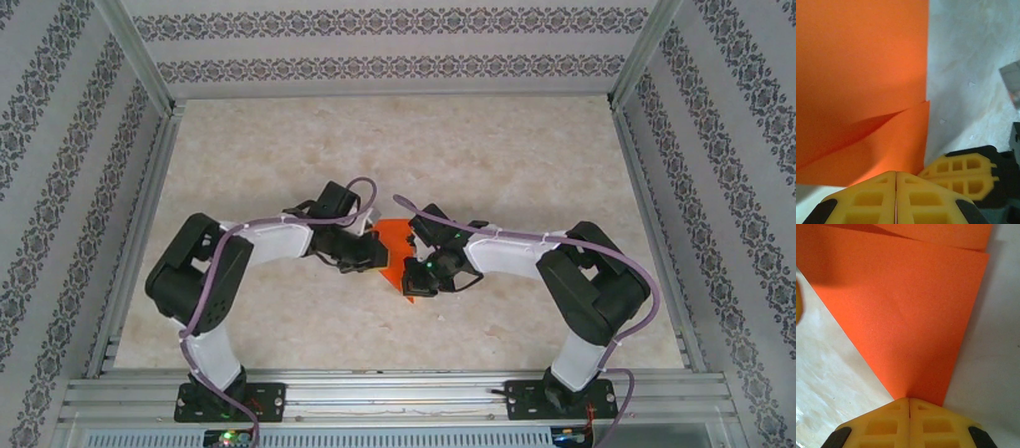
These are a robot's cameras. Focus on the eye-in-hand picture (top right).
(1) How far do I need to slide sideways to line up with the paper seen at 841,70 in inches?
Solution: left: 1.0 inches
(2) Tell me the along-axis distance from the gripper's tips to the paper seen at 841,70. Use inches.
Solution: around 0.5 inches
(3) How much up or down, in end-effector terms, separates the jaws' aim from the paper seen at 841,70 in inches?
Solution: up: 2.1 inches
